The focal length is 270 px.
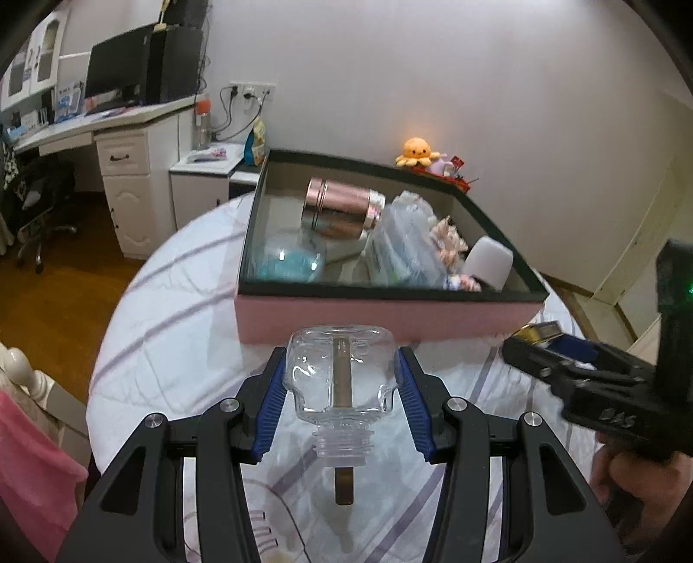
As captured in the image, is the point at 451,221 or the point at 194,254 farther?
the point at 451,221

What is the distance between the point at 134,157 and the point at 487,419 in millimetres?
1180

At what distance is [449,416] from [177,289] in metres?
0.202

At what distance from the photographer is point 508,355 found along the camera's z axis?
138 mm

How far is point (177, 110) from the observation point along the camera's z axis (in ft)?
2.690

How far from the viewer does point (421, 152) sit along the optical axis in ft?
3.611

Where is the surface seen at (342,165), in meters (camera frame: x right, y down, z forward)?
(0.004, -0.155, 0.323)

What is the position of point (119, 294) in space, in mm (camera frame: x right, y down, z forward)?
(-994, 44, 904)

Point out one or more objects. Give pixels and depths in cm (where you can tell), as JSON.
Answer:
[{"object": "pink cushion", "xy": [30, 472]}, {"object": "orange plush", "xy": [418, 152], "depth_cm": 110.3}, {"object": "rose-gold tin", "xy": [340, 208], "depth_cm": 20.6}, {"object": "pink box", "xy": [390, 318], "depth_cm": 17.8}, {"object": "plastic-wrapped pack", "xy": [403, 243], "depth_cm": 19.4}, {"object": "clear glass bottle", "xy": [340, 377]}]

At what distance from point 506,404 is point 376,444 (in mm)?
123

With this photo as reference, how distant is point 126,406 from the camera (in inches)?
4.39

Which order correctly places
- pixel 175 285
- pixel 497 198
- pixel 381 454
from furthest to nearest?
pixel 497 198 > pixel 175 285 > pixel 381 454

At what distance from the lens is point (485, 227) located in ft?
0.999

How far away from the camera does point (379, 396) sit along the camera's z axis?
9.5 cm

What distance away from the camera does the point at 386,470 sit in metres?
0.127

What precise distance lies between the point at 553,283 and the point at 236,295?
2702 millimetres

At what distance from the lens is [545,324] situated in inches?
5.88

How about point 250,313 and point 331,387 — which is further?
point 250,313
